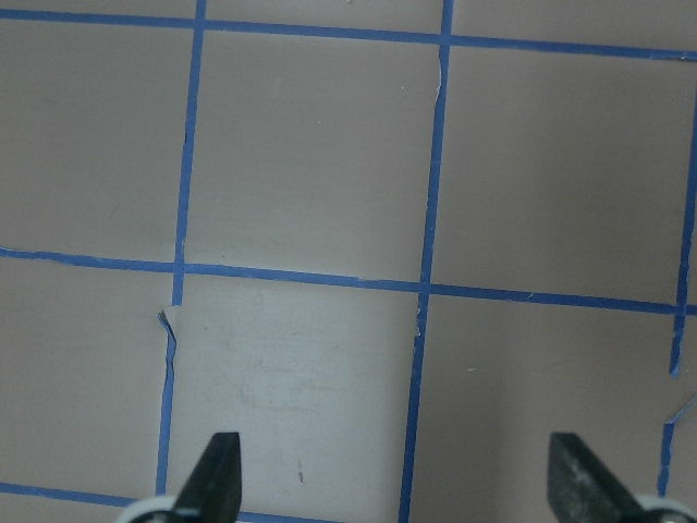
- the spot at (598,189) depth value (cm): 47.6
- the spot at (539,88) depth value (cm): 47.8
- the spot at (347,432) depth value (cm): 48.7
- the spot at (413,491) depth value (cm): 48.5
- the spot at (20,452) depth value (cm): 50.2
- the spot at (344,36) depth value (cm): 48.7
